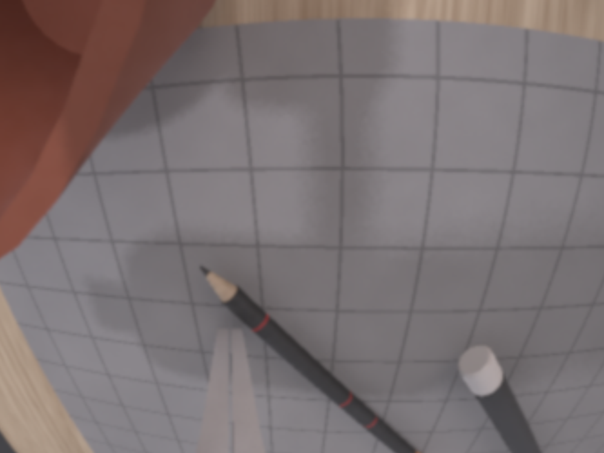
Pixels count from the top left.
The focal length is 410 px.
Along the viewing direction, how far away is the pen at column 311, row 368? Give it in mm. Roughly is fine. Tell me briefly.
The camera is 135 millimeters from the pen at column 311, row 368.
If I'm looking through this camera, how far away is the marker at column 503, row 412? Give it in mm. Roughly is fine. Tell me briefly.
It's about 134 millimeters away.
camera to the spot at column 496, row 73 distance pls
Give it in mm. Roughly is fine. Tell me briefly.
Depth: 91 millimeters.
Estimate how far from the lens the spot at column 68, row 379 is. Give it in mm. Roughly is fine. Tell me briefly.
167 millimeters.
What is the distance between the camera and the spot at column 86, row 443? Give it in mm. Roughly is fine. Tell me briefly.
Looks like 203 millimeters.
